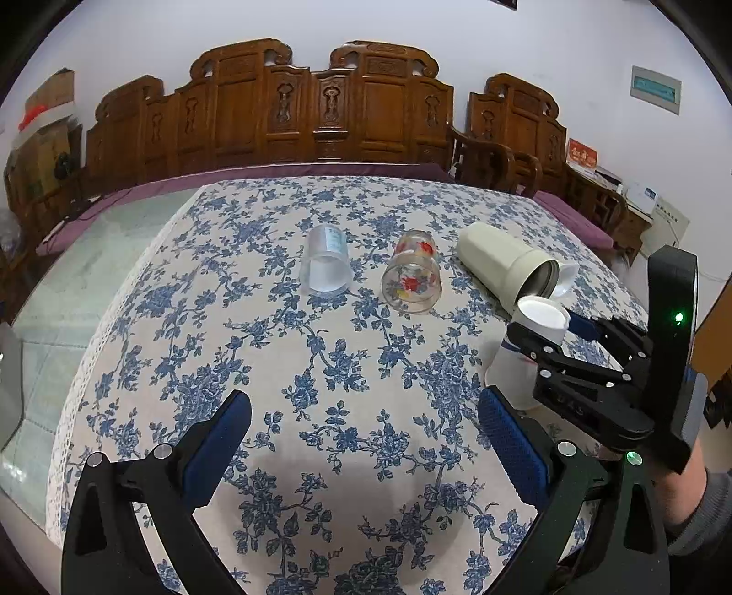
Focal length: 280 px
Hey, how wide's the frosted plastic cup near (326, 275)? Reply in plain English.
2.1 in or so.
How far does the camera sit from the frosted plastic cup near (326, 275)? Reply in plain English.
12.4 in or so.
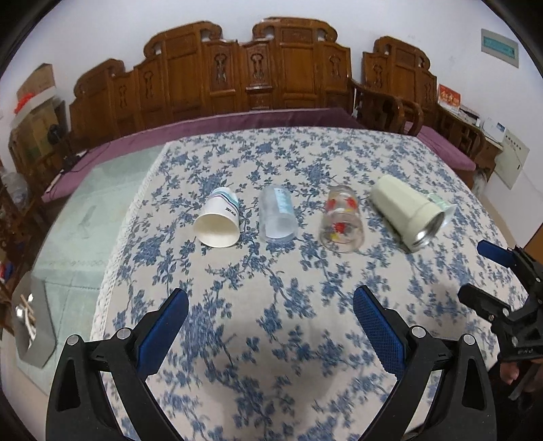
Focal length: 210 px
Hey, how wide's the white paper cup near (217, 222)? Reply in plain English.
2.4 in or so.
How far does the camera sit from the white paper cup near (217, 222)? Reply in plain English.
11.7 in or so.
